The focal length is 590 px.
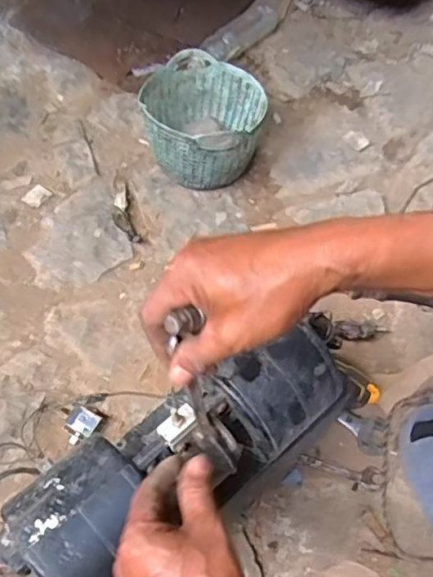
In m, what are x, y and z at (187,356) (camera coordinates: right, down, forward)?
(-0.018, 0.044, 0.374)

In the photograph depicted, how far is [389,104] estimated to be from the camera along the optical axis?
1.058 meters

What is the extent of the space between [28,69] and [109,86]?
0.147m

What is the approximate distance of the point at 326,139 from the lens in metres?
1.034

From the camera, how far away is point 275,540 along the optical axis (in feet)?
2.357

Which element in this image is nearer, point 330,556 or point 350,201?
point 330,556

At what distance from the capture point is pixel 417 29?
3.724 feet

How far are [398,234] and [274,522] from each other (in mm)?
518

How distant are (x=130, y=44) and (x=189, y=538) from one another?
3.254ft

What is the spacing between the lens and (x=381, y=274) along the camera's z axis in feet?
1.108

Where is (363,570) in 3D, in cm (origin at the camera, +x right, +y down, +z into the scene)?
(18.1, 34.8, 69.7)

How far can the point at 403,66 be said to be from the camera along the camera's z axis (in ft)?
3.602

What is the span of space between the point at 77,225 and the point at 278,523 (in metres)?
0.531

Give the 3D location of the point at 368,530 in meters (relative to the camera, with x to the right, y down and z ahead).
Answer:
(0.193, 0.308, 0.722)

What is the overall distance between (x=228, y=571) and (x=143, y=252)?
2.052ft

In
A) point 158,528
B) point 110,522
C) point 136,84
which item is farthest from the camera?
point 136,84

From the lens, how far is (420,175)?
0.989 meters

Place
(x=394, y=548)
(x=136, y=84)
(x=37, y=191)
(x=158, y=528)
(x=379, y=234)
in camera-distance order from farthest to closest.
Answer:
(x=136, y=84)
(x=37, y=191)
(x=394, y=548)
(x=158, y=528)
(x=379, y=234)

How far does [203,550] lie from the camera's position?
0.356 meters

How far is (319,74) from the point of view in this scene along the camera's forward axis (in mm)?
1100

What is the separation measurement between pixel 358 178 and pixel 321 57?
0.271m

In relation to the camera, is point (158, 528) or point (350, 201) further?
point (350, 201)

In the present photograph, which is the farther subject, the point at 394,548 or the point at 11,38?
the point at 11,38
